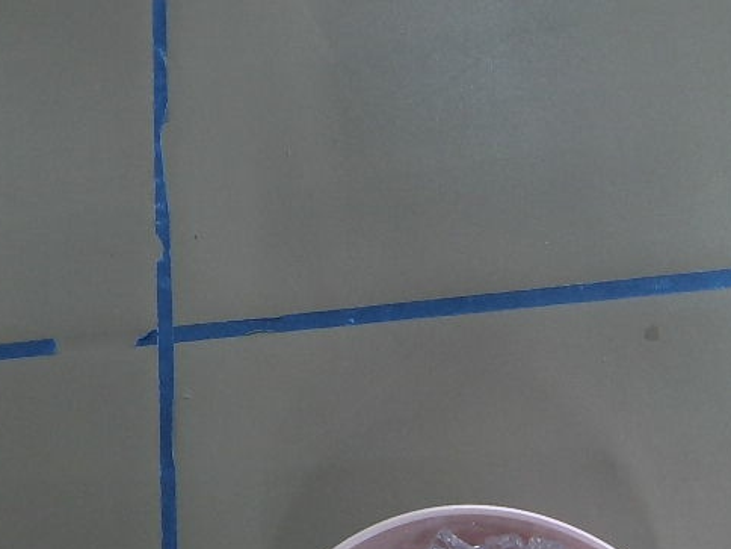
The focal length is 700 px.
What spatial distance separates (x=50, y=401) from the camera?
0.430 m

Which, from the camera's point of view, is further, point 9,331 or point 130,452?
point 9,331

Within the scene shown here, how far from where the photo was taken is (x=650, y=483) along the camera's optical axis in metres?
0.354

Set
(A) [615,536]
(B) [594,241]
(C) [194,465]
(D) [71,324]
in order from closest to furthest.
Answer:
(A) [615,536] → (B) [594,241] → (C) [194,465] → (D) [71,324]

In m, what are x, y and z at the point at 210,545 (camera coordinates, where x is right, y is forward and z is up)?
(-0.088, 0.395, -0.154)

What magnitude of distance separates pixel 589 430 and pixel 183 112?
30.7cm

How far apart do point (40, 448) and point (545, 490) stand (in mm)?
300

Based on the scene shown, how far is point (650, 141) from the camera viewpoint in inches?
15.11

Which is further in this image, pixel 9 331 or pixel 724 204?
pixel 9 331

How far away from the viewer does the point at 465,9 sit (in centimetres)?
41.9

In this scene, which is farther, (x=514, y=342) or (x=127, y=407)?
(x=127, y=407)

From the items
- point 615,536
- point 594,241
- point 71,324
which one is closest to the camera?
point 615,536

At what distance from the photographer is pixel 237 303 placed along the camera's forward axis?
41.6cm

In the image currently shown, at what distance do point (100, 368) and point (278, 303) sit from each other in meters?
0.118

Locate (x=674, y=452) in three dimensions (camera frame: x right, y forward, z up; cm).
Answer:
(16.0, 35.4, -9.2)

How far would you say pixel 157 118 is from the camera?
1.471 feet

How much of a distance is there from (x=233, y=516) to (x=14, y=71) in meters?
0.325

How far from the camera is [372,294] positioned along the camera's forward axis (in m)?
0.401

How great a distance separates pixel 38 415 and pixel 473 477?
265 mm

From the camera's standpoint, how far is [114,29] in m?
0.466

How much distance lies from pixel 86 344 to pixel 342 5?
260mm

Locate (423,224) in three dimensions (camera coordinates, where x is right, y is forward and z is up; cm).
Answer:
(3.3, 40.2, 2.9)

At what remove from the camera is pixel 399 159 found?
411 mm
